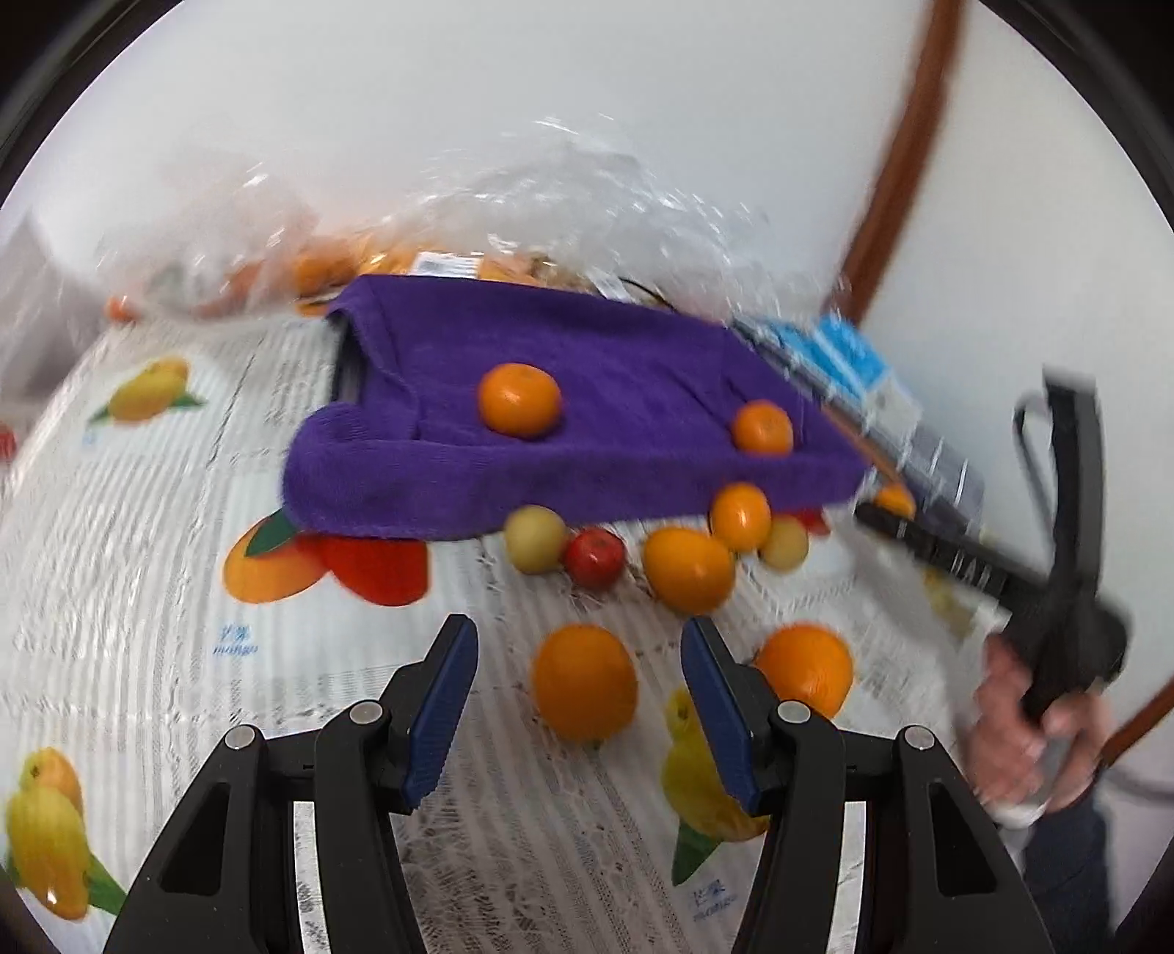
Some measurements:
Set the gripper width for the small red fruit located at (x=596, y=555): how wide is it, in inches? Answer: It's about 0.9 inches across.
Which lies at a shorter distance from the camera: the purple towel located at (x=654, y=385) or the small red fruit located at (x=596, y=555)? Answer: It looks like the small red fruit is nearer.
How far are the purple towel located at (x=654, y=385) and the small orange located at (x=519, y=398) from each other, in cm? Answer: Roughly 14.1 centimetres in a straight line.
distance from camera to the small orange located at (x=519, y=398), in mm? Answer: That's 205 millimetres.
